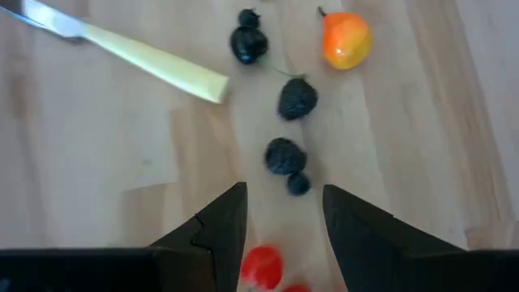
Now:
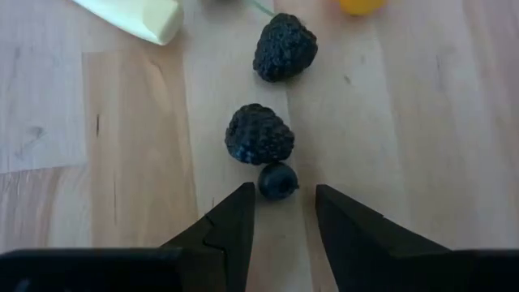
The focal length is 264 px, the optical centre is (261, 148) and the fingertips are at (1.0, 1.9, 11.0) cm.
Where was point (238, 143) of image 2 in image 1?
[272, 163]
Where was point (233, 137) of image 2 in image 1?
[269, 160]
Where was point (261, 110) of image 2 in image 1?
[285, 143]
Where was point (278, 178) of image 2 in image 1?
[298, 182]
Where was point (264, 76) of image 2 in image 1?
[285, 118]
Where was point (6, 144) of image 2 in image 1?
[131, 172]
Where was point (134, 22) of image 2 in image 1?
[202, 92]
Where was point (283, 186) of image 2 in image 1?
[302, 187]
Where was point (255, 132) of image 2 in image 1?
[283, 156]
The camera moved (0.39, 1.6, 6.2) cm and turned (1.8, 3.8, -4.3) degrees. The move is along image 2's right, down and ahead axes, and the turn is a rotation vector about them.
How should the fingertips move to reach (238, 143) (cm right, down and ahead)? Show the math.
Match in image 1: (272, 163)
Lens distortion: small
Corrected for the turn = (272, 163) rotated by (-1.8, -3.8, 4.3) degrees = (253, 171)
Disparity in y = 171 - 143 = 28 px
Pixels from centre = 171 - 148 = 23 px
Depth = (focal length * move down - pixels from centre * move ahead) / disparity = (264 * 1.6 - 23 * 6.2) / 28 = (422.4 - 142.6) / 28 = 279.8 / 28 = 10.0 cm
Right of the camera = (x - centre x) * depth / focal length = (238 - 261) * 10.0 / 264 = -0.9 cm
Down from the camera = (y - centre y) * depth / focal length = (143 - 148) * 10.0 / 264 = -0.2 cm
From the fingertips = (right, down, depth) - fingertips = (-0.9, -0.2, 10.0) - (1.0, 1.9, 11.0) = (-1.9, -2.1, -1.0) cm
If I closed now, would that point be between the fingertips? no
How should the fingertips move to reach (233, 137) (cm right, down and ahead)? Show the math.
Match in image 1: (269, 160)
Lens distortion: small
Corrected for the turn = (269, 160) rotated by (-1.8, -3.8, 4.3) degrees = (250, 168)
Disparity in y = 168 - 137 = 31 px
Pixels from centre = 168 - 148 = 20 px
Depth = (focal length * move down - pixels from centre * move ahead) / disparity = (264 * 1.6 - 20 * 6.2) / 31 = (422.4 - 124) / 31 = 298.4 / 31 = 9.6 cm
Right of the camera = (x - centre x) * depth / focal length = (233 - 261) * 9.6 / 264 = -1.0 cm
Down from the camera = (y - centre y) * depth / focal length = (137 - 148) * 9.6 / 264 = -0.4 cm
From the fingertips = (right, down, depth) - fingertips = (-1.0, -0.4, 9.6) - (1.0, 1.9, 11.0) = (-2.0, -2.3, -1.4) cm
If I closed now, would that point be between the fingertips? no
